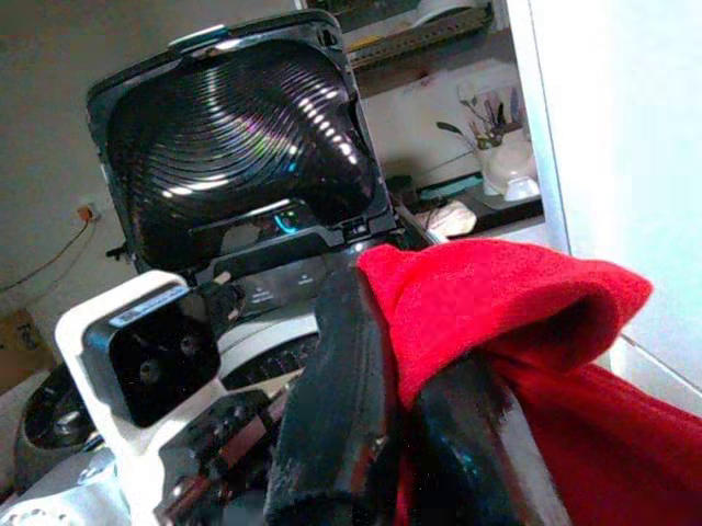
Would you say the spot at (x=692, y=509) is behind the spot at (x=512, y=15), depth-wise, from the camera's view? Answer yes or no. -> no
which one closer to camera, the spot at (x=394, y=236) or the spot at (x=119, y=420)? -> spot at (x=119, y=420)
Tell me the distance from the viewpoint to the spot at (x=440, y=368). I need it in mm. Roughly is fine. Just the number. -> 62
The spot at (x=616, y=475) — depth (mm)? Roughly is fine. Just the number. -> 76
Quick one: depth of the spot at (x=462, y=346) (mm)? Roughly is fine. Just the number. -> 62
